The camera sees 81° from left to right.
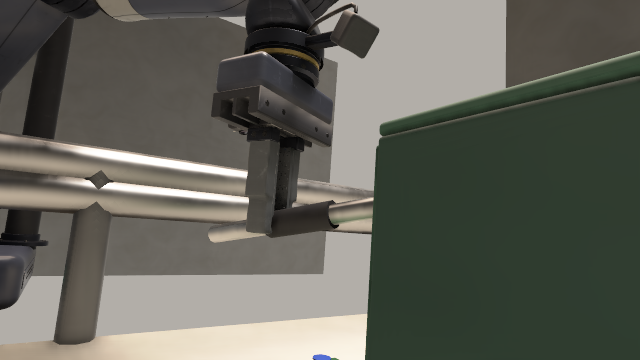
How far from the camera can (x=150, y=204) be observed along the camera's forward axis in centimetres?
50.4

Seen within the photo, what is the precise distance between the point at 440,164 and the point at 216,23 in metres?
7.453

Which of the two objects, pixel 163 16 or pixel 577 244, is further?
pixel 163 16

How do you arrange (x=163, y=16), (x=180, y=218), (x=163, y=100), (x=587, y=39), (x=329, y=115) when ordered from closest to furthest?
1. (x=329, y=115)
2. (x=163, y=16)
3. (x=180, y=218)
4. (x=587, y=39)
5. (x=163, y=100)

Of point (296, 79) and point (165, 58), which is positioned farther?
point (165, 58)

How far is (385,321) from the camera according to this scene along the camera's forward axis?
18.6 centimetres

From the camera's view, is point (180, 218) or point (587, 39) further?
point (587, 39)

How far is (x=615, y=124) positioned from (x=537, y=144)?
0.024 metres

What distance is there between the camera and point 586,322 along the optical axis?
0.117 meters

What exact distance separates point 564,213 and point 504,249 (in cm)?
2.5

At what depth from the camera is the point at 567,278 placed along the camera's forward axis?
12.2cm

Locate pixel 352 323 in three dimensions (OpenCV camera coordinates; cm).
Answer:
(5.7, 25.0, 65.0)

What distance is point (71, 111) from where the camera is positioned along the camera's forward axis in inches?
214.66

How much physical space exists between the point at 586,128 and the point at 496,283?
0.207 feet

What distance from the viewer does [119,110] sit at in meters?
5.805

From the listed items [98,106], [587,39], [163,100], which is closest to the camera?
[587,39]

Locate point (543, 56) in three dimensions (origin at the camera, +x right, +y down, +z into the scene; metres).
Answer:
(1.996, -1.103, 3.335)

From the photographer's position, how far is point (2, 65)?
1.681 ft

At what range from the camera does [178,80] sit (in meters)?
6.338

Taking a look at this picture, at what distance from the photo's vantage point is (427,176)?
6.95 inches

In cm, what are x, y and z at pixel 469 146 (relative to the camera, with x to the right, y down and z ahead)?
(6.4, -1.4, 16.0)

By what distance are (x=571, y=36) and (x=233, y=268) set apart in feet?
18.961

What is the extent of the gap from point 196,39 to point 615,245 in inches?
286.21
